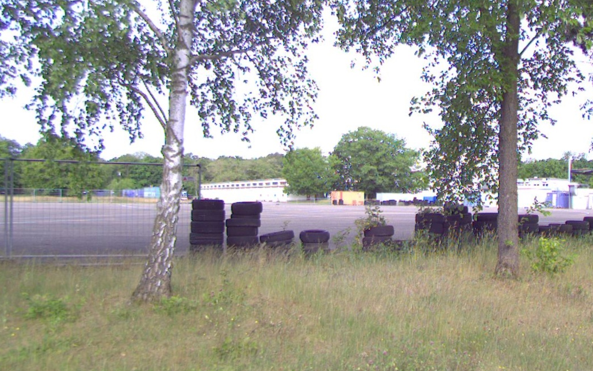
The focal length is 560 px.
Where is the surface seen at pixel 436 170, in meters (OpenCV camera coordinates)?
(2.90, -0.29, 11.20)

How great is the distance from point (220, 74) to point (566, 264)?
6.13m

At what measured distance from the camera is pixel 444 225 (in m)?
12.0

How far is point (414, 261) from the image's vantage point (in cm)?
951

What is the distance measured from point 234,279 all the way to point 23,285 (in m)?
2.52

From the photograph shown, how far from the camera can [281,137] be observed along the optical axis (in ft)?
28.7

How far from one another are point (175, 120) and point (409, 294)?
3.39 m

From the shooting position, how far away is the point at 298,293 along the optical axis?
6.36 m

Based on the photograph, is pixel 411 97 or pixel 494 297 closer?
pixel 494 297

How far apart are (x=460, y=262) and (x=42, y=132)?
6336 mm

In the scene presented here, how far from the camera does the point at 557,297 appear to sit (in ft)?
21.1

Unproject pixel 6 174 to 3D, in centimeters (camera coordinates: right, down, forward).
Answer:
(-540, -19, 1140)

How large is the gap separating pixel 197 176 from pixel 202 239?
1.51m

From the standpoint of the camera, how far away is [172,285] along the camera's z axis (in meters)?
6.69

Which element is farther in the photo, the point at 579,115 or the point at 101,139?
the point at 579,115

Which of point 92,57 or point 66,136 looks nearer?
point 92,57

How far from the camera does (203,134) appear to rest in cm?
771

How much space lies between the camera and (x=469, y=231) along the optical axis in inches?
435

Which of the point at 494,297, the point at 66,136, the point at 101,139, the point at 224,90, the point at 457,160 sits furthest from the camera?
the point at 457,160

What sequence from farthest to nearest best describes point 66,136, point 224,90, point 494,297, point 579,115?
point 579,115, point 224,90, point 66,136, point 494,297

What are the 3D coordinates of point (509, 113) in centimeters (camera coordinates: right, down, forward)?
(306, -101, 769)

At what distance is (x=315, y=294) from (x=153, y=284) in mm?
1788

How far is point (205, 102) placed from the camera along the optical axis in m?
8.34
